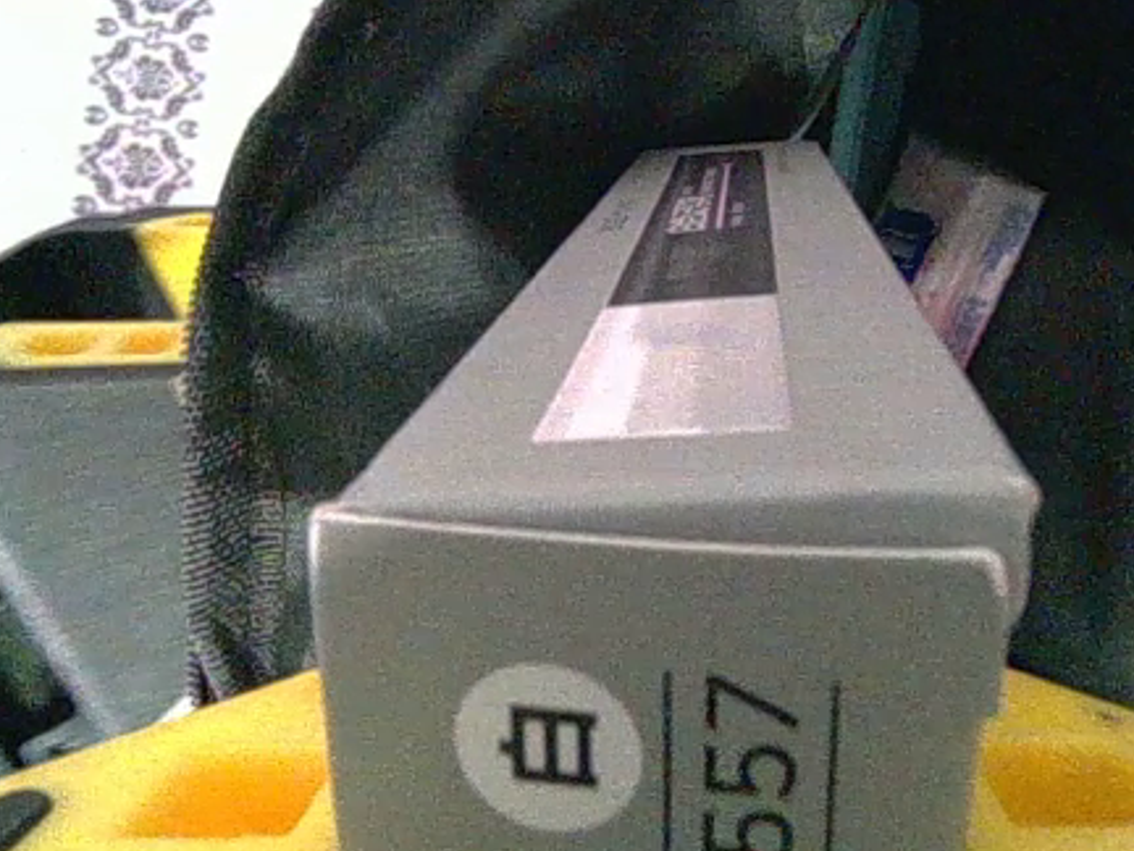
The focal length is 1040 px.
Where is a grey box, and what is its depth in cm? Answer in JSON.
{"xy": [704, 442], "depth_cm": 5.7}
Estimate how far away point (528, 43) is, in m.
0.14
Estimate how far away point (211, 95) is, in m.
0.70
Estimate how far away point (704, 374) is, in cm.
6.8
